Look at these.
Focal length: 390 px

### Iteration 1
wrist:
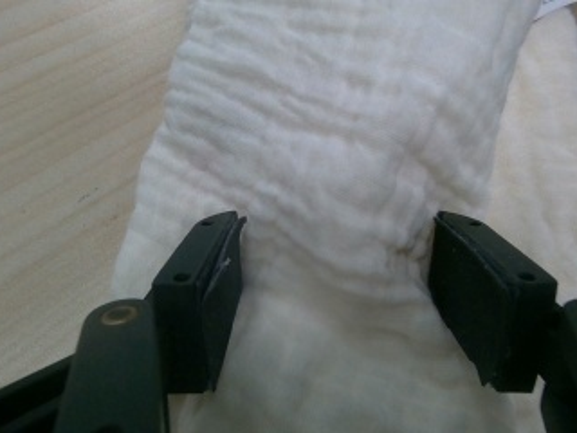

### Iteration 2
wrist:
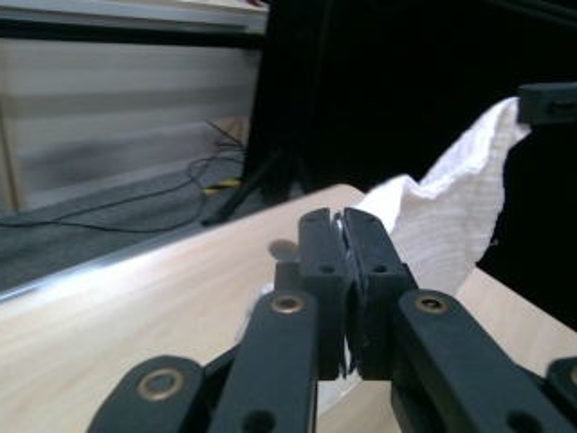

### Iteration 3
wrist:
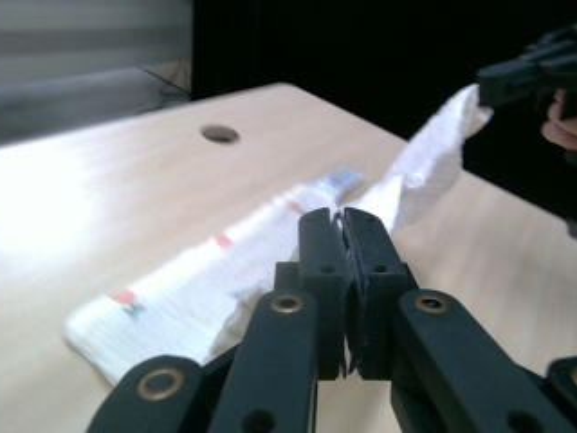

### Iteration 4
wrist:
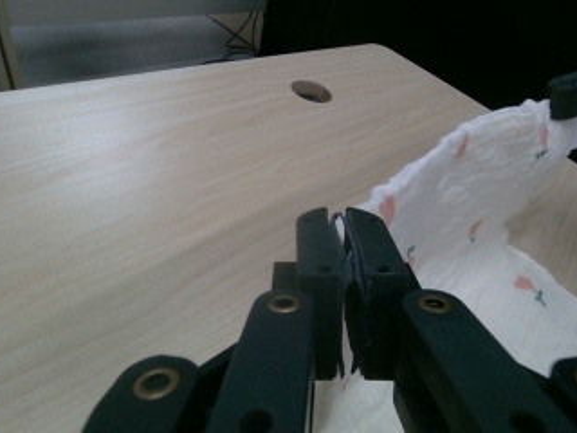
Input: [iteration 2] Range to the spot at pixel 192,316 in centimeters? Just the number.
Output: 40.7
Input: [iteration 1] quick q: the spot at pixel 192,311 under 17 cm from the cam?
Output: yep

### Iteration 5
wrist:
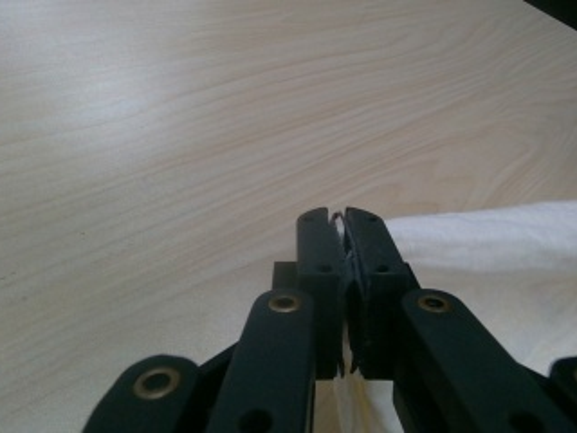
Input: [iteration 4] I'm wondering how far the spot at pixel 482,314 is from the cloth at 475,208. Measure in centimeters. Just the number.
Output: 7.7

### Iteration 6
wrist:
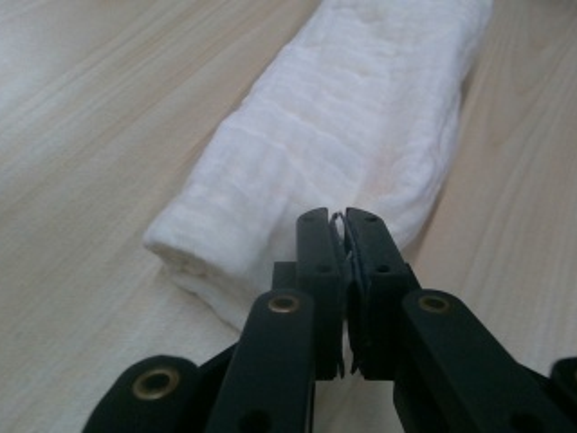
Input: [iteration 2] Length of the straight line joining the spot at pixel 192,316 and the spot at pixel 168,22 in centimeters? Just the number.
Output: 116.7
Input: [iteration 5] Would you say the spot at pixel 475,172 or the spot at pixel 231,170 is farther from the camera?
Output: spot at pixel 475,172
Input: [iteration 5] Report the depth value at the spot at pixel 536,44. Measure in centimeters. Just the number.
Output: 40.0
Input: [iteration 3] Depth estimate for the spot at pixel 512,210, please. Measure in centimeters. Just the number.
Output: 51.8
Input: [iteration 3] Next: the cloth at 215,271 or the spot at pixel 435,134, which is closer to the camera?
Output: spot at pixel 435,134
